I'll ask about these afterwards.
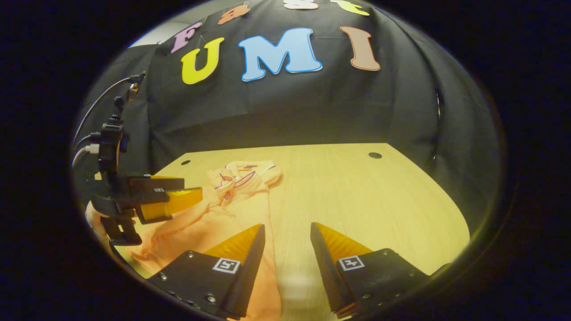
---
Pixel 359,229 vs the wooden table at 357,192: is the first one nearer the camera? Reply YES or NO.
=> YES
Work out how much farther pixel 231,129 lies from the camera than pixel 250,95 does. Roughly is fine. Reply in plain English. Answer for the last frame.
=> Pixel 231,129 is farther by 9 cm.
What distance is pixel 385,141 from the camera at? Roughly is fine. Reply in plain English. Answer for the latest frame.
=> Pixel 385,141 sits about 55 cm away.
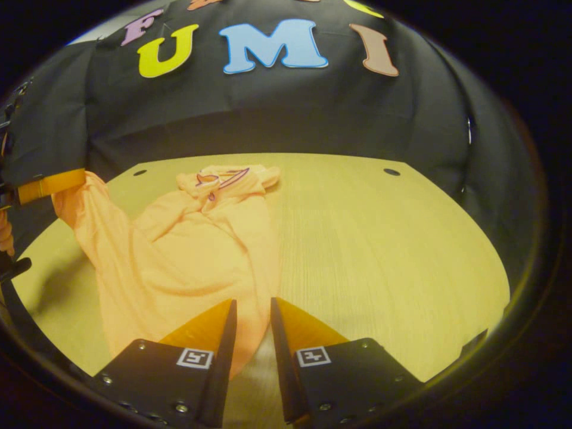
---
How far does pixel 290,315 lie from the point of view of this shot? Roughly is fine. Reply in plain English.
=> It's roughly 11 cm from the lens.
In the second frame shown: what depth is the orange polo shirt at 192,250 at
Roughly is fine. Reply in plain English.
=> About 23 cm.
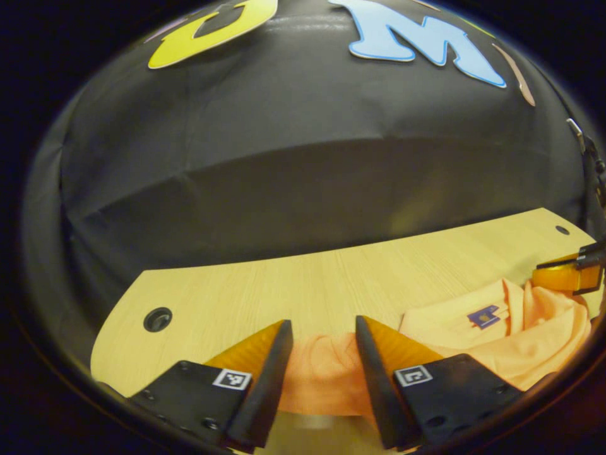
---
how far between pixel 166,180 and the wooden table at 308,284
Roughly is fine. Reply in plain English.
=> Looks like 31 cm.
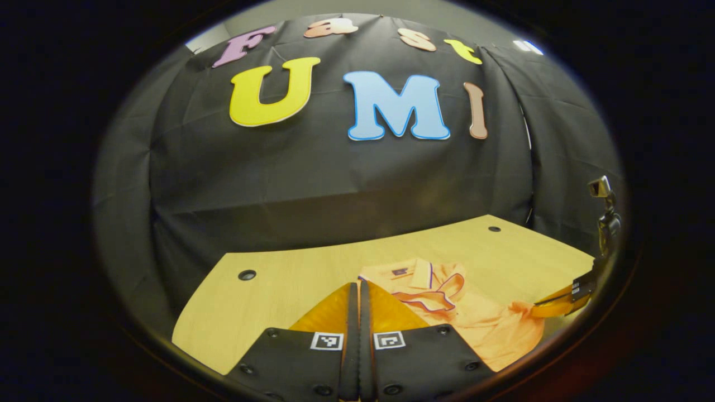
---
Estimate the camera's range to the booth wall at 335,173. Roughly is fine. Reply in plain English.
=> Its depth is about 56 cm.
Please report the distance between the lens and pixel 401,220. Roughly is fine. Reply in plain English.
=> Roughly 63 cm from the viewpoint.
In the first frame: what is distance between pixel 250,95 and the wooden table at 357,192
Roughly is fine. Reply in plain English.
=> Straight line: 59 cm.
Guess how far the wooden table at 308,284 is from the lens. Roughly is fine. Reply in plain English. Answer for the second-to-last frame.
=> Around 26 cm.
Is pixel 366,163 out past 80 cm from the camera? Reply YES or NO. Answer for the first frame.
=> NO
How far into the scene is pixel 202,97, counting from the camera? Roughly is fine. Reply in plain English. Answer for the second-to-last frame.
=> Pixel 202,97 sits about 23 cm away.
